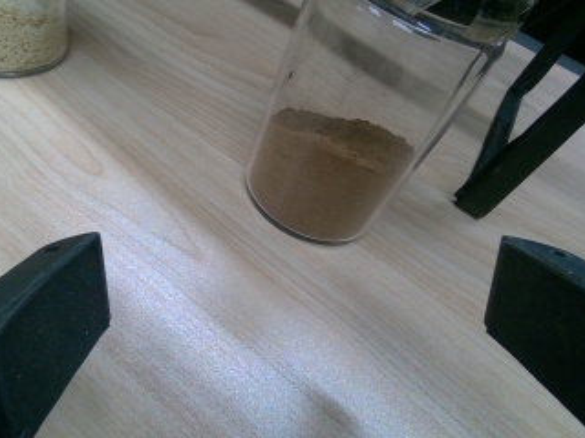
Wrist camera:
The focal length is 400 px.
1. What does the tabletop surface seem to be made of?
Light wood or wood-look laminate
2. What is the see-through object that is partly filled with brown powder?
It is a clear jar.
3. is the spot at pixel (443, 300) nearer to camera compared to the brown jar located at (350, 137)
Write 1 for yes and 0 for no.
0
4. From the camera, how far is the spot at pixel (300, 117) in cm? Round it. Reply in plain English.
Depth: 13 centimetres.
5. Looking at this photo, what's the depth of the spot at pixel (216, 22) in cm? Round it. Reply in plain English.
Somewhere near 25 centimetres.
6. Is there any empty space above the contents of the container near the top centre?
Yes, its upper part is empty.
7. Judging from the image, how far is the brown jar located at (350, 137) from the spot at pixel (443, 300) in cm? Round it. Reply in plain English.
It comes to 8 centimetres.
